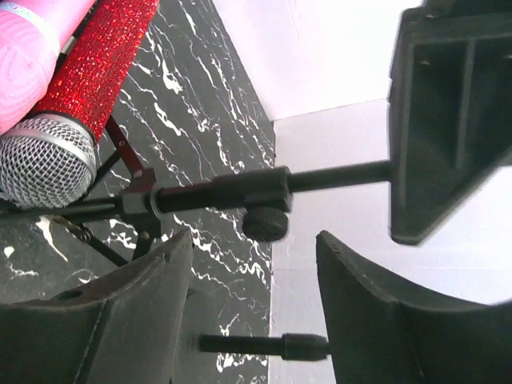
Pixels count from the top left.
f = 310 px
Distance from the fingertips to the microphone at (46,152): twelve centimetres.
